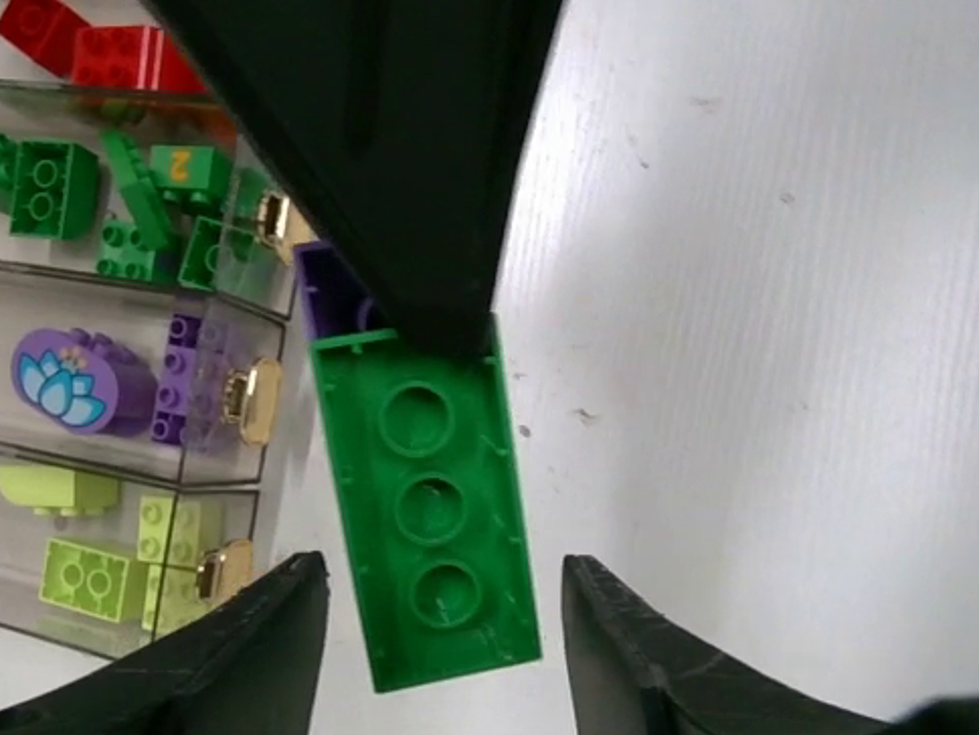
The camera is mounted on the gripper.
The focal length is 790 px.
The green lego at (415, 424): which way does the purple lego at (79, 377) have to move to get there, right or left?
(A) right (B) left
(A)
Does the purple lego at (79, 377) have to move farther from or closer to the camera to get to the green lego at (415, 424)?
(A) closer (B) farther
(A)
